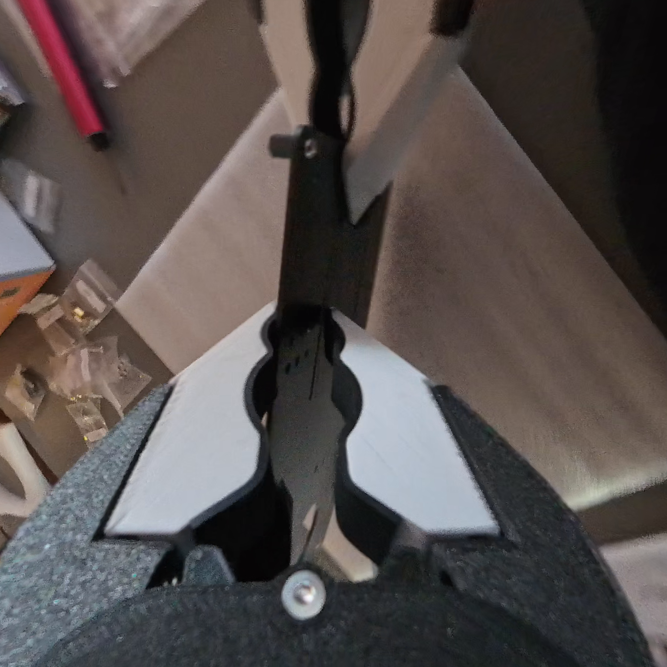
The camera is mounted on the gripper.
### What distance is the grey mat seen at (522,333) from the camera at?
about 23.0 centimetres

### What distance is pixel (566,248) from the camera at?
about 21.2 centimetres

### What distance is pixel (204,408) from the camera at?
about 8.5 centimetres

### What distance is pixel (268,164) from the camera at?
about 23.9 centimetres

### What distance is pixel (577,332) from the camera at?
about 22.3 centimetres

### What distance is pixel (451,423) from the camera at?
about 8.5 centimetres

